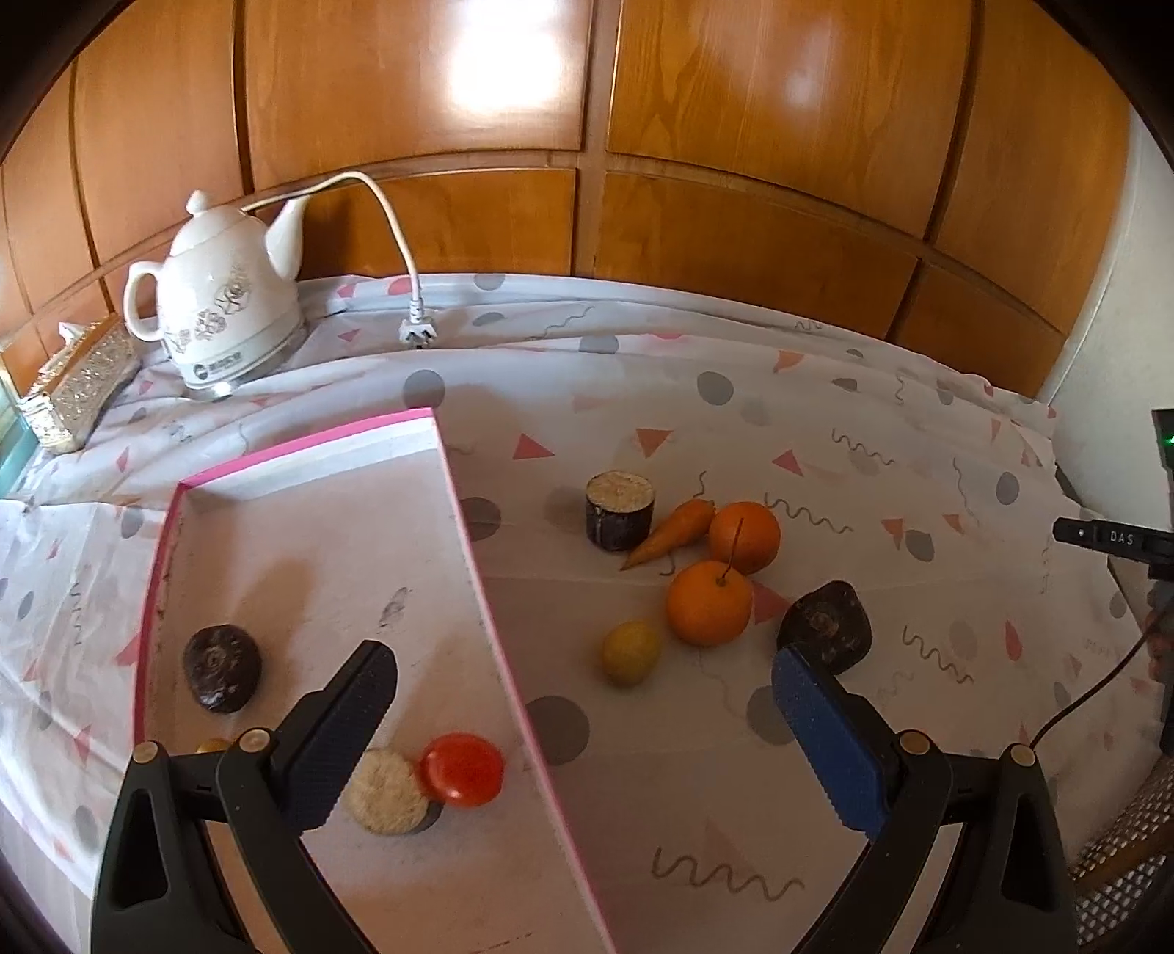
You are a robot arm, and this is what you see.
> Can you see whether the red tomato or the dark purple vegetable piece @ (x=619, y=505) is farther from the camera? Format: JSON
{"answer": "dark purple vegetable piece"}
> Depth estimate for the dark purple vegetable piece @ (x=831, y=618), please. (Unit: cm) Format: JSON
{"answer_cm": 19.3}
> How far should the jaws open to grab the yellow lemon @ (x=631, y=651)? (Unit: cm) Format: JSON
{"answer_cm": 2.9}
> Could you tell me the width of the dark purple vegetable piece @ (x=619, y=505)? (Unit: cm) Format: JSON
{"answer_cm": 3.4}
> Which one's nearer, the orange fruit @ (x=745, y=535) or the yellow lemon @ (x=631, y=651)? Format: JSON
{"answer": "yellow lemon"}
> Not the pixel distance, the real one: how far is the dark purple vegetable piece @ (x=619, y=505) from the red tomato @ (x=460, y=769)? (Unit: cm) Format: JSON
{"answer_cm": 14.3}
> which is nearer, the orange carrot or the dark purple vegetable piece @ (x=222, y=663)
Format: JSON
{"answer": "dark purple vegetable piece"}
